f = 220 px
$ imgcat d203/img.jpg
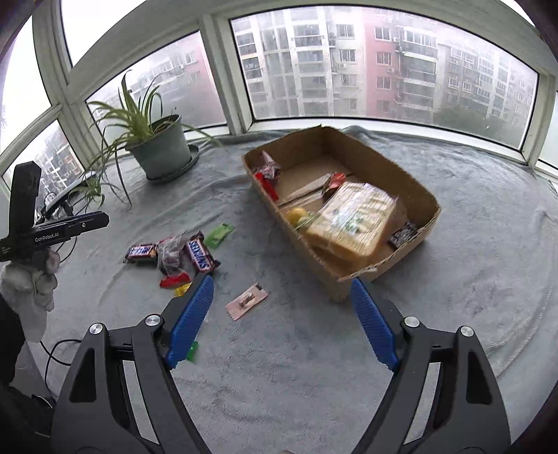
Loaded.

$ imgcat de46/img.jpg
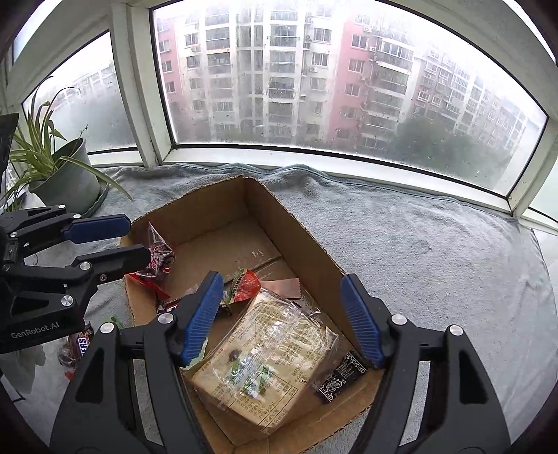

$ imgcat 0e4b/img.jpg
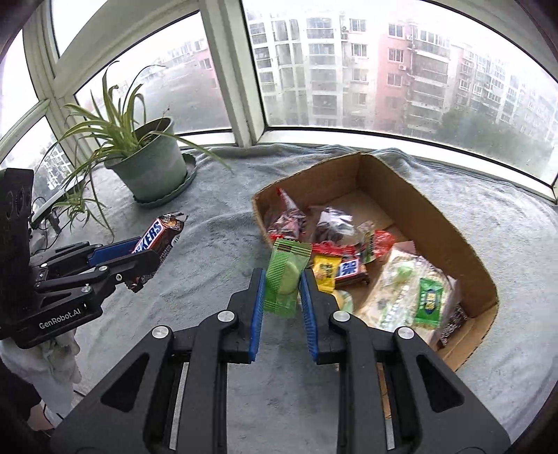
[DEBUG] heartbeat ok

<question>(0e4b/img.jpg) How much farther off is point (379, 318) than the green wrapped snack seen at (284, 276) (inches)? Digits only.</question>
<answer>1.3</answer>
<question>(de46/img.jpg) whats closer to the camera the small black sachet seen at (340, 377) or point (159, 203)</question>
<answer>small black sachet seen at (340, 377)</answer>
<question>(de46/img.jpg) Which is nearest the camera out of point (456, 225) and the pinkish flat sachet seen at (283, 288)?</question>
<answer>pinkish flat sachet seen at (283, 288)</answer>
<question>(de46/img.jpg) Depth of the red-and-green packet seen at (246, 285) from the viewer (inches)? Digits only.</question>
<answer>7.5</answer>
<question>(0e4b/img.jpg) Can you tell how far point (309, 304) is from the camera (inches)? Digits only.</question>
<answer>3.5</answer>
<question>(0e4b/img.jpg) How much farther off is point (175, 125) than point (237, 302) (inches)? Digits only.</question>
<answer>14.3</answer>
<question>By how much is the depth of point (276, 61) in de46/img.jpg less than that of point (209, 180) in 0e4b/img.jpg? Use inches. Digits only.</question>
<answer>4.6</answer>
